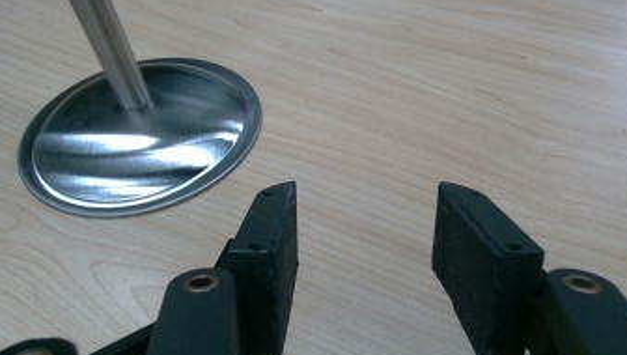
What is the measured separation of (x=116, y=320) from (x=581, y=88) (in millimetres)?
322

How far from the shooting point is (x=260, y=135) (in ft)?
0.848

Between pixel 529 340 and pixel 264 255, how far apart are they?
52 millimetres

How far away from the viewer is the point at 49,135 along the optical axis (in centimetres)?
25.6

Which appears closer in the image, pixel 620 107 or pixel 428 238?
pixel 428 238

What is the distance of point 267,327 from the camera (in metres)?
0.077

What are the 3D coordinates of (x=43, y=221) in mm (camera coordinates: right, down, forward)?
(-142, 23, 219)

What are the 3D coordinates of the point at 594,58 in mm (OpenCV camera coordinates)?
(218, -92, 305)

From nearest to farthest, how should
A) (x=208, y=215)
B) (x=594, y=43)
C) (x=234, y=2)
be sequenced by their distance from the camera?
(x=208, y=215) → (x=594, y=43) → (x=234, y=2)

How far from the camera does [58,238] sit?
0.693ft

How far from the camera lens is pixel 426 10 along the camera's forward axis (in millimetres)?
361

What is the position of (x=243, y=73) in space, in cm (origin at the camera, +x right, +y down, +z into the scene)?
(-5.1, -7.6, 30.3)

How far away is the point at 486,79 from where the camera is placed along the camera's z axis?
0.954 feet

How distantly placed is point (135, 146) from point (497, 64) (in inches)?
10.26

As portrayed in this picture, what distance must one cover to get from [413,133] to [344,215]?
7.9cm

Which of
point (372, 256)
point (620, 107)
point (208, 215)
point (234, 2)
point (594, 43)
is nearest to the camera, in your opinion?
point (372, 256)

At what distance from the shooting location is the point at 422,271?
0.191 meters

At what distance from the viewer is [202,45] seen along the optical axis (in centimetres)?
33.0

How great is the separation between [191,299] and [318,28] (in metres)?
0.315

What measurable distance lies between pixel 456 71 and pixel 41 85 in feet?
0.987

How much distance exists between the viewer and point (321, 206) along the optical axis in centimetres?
21.9

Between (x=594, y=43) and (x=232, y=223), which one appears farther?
(x=594, y=43)
